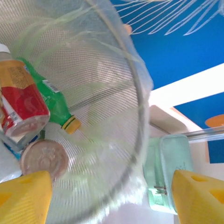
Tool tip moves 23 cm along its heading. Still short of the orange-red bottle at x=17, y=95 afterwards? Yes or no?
No.
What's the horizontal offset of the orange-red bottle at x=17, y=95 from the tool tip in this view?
Left 12 cm.
